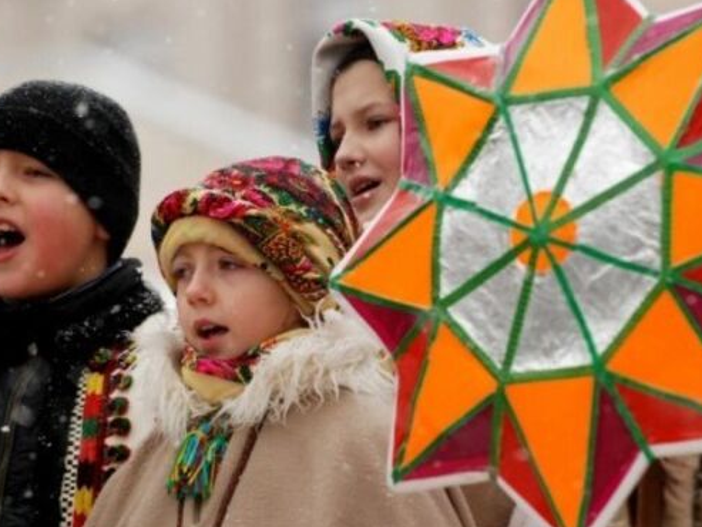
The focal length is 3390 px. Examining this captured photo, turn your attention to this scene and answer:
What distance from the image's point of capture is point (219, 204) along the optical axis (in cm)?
602

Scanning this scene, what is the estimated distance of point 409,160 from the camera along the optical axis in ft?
15.0

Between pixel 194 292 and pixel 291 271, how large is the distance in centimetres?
18

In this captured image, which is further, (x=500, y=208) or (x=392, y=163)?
(x=392, y=163)

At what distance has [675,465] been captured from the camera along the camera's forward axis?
439cm

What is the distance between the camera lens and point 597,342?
13.4ft

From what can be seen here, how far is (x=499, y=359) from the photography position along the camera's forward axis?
4.22 metres

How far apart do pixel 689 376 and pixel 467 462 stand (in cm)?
39

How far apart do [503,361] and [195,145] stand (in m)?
25.5

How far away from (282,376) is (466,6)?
24299 mm

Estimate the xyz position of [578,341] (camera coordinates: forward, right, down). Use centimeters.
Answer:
(412, 28, 9)

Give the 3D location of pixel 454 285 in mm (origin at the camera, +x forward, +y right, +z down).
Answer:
(4328, 133, 28)

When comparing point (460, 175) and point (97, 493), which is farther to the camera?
point (97, 493)

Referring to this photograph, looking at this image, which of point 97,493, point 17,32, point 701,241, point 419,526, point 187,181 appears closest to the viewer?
point 701,241

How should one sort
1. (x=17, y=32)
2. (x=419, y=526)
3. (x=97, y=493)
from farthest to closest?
(x=17, y=32) > (x=97, y=493) > (x=419, y=526)

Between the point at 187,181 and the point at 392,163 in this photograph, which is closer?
the point at 392,163

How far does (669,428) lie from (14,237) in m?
3.24

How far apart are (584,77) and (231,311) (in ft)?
5.88

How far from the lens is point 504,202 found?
4312mm

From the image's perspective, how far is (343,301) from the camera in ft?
14.8

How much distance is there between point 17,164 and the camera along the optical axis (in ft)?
23.1

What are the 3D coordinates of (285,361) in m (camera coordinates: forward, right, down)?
(5.74, -0.11, 0.16)

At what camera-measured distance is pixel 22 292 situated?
6952 mm
